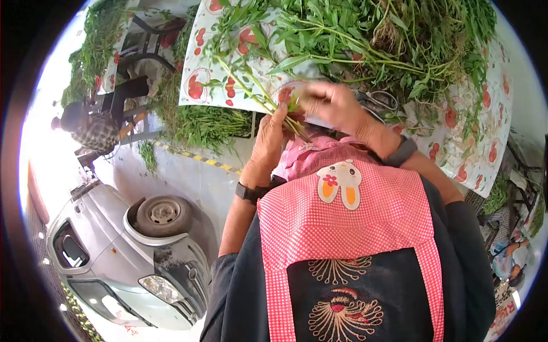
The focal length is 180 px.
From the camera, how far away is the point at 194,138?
0.913 m

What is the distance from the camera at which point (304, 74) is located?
37.1 centimetres

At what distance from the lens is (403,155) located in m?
0.231

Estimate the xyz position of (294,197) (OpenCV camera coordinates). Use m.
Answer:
(0.005, 0.028, 0.217)

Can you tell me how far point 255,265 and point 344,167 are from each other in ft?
0.569

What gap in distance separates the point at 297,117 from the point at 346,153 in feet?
0.385

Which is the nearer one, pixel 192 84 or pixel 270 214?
pixel 270 214

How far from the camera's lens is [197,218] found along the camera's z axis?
5.412ft

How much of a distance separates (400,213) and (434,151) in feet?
1.213

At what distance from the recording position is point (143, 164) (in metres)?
1.681

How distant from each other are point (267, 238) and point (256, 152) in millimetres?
152

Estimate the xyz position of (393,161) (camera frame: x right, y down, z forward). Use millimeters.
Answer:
(164, -20, 244)

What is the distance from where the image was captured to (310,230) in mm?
168

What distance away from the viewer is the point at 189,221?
1.547m

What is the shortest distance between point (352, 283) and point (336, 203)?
95mm

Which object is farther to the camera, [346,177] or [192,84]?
[192,84]

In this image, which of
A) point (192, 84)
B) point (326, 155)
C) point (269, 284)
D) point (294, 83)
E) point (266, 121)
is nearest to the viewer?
point (269, 284)

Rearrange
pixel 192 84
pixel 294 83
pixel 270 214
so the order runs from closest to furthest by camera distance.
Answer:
pixel 270 214
pixel 294 83
pixel 192 84

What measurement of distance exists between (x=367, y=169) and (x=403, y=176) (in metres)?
0.054

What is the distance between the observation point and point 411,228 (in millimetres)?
151

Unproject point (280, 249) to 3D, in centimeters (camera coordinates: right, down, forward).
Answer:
(-1.0, 7.9, 17.5)

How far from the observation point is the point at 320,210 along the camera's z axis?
187 mm

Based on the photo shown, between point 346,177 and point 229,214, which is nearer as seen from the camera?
point 346,177
